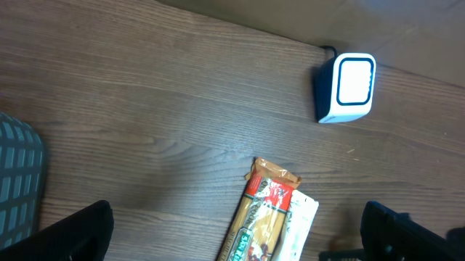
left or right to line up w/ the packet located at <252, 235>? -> Right
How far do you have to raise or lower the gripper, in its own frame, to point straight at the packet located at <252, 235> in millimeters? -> Down: 263 millimetres
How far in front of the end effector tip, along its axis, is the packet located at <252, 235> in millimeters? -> About 210 millimetres
